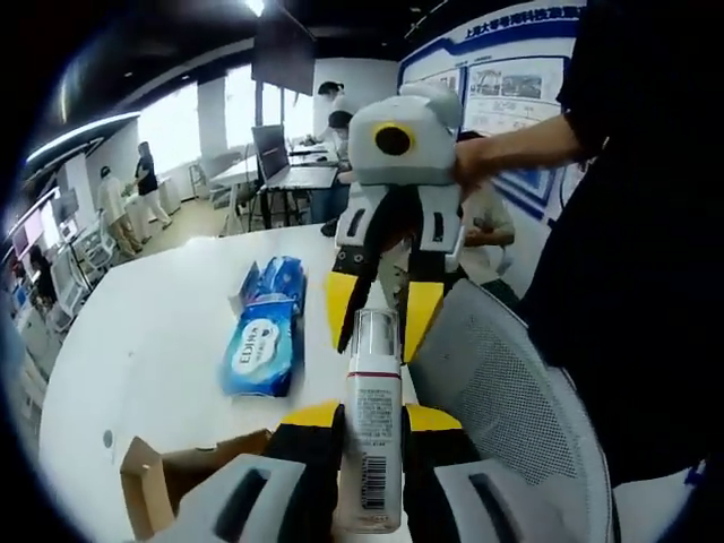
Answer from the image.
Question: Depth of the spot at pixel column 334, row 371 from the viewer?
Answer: 35.0 cm

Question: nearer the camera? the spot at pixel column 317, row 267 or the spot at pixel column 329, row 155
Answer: The spot at pixel column 317, row 267

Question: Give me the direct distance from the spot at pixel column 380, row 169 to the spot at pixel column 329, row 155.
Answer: 174.3 cm

